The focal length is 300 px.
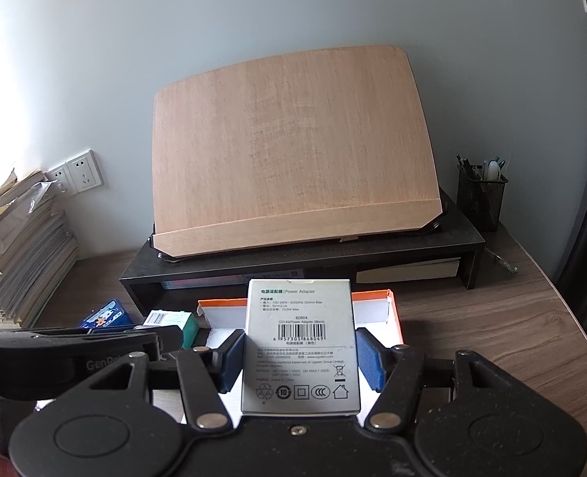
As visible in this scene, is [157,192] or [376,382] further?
[157,192]

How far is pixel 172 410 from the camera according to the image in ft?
0.84

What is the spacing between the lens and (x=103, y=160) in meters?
0.49

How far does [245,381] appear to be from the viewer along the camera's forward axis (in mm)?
117

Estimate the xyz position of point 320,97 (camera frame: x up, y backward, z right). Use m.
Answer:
(0.185, -0.358, 0.034)

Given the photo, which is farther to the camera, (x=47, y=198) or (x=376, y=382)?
(x=47, y=198)

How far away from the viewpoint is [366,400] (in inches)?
8.80

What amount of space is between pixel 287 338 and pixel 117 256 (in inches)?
23.88

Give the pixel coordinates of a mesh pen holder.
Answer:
[482,196]

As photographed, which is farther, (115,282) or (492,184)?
(115,282)

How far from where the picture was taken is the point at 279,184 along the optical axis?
0.36 meters

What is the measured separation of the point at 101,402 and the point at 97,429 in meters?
0.01

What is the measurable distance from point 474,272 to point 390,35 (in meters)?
0.37

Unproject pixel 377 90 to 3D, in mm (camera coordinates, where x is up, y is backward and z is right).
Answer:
(198, -348, 109)

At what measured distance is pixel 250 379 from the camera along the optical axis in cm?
11.7

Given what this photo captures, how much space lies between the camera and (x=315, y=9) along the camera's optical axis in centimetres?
35.1

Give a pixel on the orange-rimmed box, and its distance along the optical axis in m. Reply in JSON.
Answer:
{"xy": [394, 319], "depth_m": 0.269}

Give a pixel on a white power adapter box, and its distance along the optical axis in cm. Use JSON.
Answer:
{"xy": [300, 347], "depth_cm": 12.6}

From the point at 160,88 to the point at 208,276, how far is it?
0.31 m

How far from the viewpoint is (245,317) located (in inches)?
13.34
